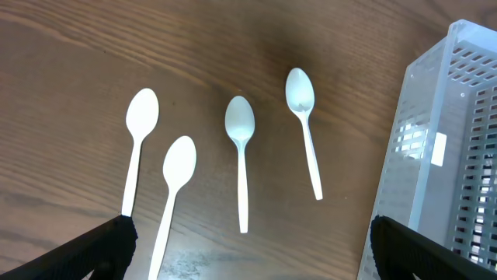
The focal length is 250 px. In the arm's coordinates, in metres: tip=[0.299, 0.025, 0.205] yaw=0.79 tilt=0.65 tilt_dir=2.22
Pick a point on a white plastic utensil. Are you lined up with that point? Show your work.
White plastic utensil: at (238, 119)
Where the gripper would land, going straight down: (229, 200)
Offset right in the image ≈ 0.009 m
Offset up in the image ≈ 0.099 m
Image right, in the arm's axes = (cos(yaw), sin(yaw)) = (cos(0.79), sin(0.79)) = (0.704, 0.710)
Image up, in the arm's axes = (-sin(yaw), cos(yaw)) = (-0.710, 0.704)
Move = offset right × image right + offset up × image up = 0.009 × (0.704, 0.710) + 0.099 × (-0.710, 0.704) = (-0.064, 0.076) m
Target = tip + move = (0.299, 0.025) + (-0.064, 0.076) = (0.235, 0.101) m
Length of the move = √((-0.064)² + 0.076²) = 0.099 m
Lined up (within 0.02 m)? 0.099 ≥ 0.02, so no
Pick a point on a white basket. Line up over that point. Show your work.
White basket: at (437, 194)
Where the gripper would land, going straight down: (229, 200)
Offset right in the image ≈ 0.274 m
Offset up in the image ≈ 0.009 m
Image right, in the arm's axes = (cos(yaw), sin(yaw)) = (cos(0.79), sin(0.79)) = (0.704, 0.710)
Image up, in the arm's axes = (-sin(yaw), cos(yaw)) = (-0.710, 0.704)
Move = offset right × image right + offset up × image up = 0.274 × (0.704, 0.710) + 0.009 × (-0.710, 0.704) = (0.187, 0.201) m
Target = tip + move = (0.299, 0.025) + (0.187, 0.201) = (0.486, 0.226) m
Length of the move = √(0.187² + 0.201²) = 0.275 m
Lined up already (within 0.02 m)? 0.275 ≥ 0.02, so no
